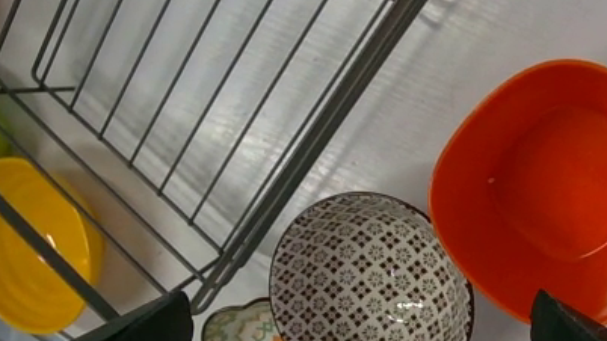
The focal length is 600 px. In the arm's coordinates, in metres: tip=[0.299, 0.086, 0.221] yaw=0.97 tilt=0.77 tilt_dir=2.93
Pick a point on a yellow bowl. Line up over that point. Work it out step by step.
Yellow bowl: at (23, 290)
Where the gripper would land: (496, 207)
Error right in the image ≈ -0.350 m
Error up in the image ≈ -0.075 m
Image right, in the arm's axes = (cos(yaw), sin(yaw)) = (cos(0.97), sin(0.97)) = (0.565, 0.825)
Image up, in the arm's axes = (-sin(yaw), cos(yaw)) = (-0.825, 0.565)
Move = error right × image right + error up × image up = -0.350 × (0.565, 0.825) + (-0.075) × (-0.825, 0.565) = (-0.136, -0.331) m
Goal = tip + move = (0.299, 0.086) + (-0.136, -0.331) = (0.163, -0.245) m
Distance to move = √((-0.136)² + (-0.331)²) = 0.358 m
Lined up before the move (within 0.02 m)? 0.358 ≥ 0.02, so no
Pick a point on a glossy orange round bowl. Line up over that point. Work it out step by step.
Glossy orange round bowl: at (573, 187)
Where the gripper would land: (496, 207)
Error right in the image ≈ 0.040 m
Error up in the image ≈ 0.011 m
Image right, in the arm's axes = (cos(yaw), sin(yaw)) = (cos(0.97), sin(0.97)) = (0.565, 0.825)
Image up, in the arm's axes = (-sin(yaw), cos(yaw)) = (-0.825, 0.565)
Move = error right × image right + error up × image up = 0.040 × (0.565, 0.825) + 0.011 × (-0.825, 0.565) = (0.014, 0.039) m
Goal = tip + move = (0.299, 0.086) + (0.014, 0.039) = (0.313, 0.125) m
Distance to move = √(0.014² + 0.039²) = 0.041 m
Lined up before the move (within 0.02 m)? 0.041 ≥ 0.02, so no
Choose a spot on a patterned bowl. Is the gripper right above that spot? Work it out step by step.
Patterned bowl: at (372, 304)
Where the gripper would land: (496, 207)
Error right in the image ≈ -0.067 m
Error up in the image ≈ -0.057 m
Image right, in the arm's axes = (cos(yaw), sin(yaw)) = (cos(0.97), sin(0.97)) = (0.565, 0.825)
Image up, in the arm's axes = (-sin(yaw), cos(yaw)) = (-0.825, 0.565)
Move = error right × image right + error up × image up = -0.067 × (0.565, 0.825) + (-0.057) × (-0.825, 0.565) = (0.009, -0.087) m
Goal = tip + move = (0.299, 0.086) + (0.009, -0.087) = (0.308, -0.001) m
Distance to move = √(0.009² + (-0.087)²) = 0.087 m
Lined up (within 0.02 m)? 0.087 ≥ 0.02, so no
